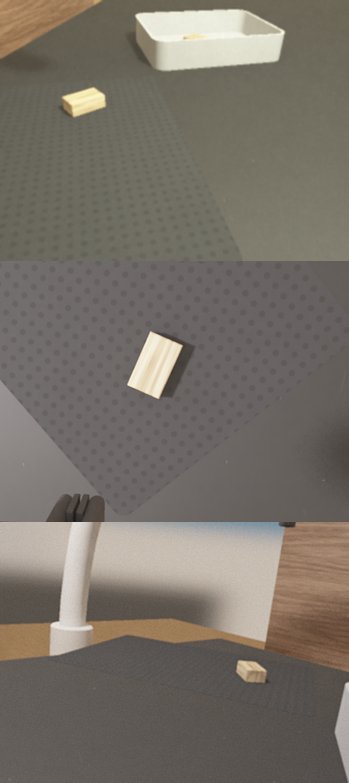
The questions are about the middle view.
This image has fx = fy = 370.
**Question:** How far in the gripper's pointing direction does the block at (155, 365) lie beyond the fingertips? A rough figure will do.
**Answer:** 9 inches.

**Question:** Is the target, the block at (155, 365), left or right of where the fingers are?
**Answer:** Right.

